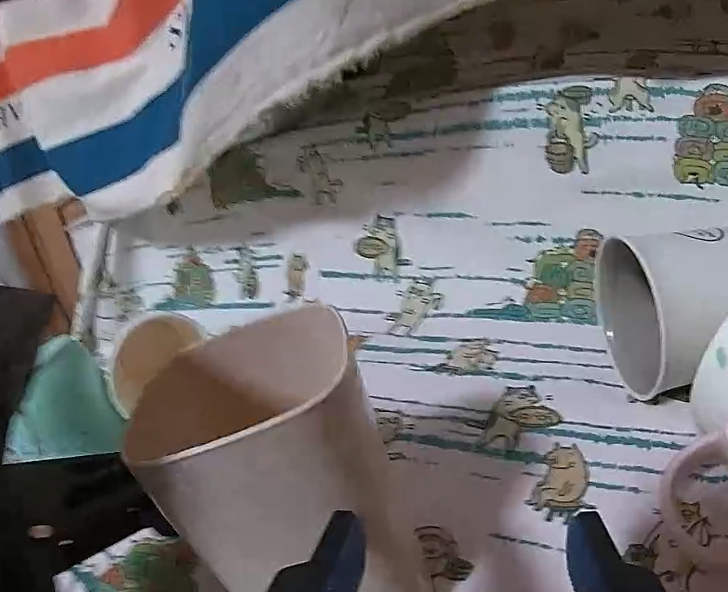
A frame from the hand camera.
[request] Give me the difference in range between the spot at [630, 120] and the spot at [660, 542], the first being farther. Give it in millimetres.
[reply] 108
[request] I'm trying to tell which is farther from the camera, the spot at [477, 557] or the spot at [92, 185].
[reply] spot at [92, 185]
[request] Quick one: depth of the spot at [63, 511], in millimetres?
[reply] 151
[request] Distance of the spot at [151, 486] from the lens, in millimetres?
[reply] 117
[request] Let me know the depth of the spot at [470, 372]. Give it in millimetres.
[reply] 285
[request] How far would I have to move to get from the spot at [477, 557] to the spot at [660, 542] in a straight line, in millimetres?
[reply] 72
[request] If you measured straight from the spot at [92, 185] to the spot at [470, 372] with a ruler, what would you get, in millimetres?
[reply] 420
